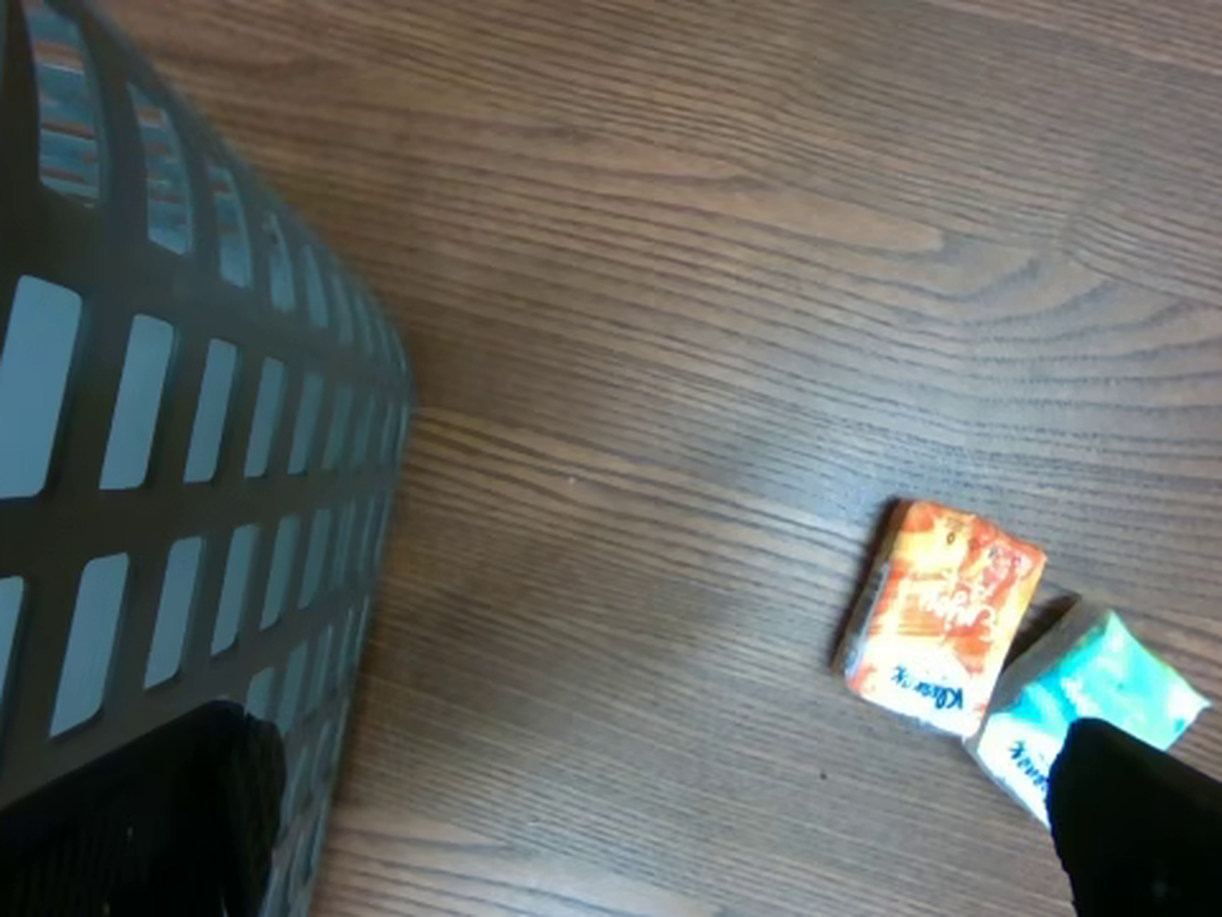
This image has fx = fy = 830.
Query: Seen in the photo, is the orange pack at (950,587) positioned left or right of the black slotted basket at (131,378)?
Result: Right.
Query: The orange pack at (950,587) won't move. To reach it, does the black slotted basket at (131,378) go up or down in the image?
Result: Down.
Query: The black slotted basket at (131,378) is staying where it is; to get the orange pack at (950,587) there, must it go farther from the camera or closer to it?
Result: Closer.
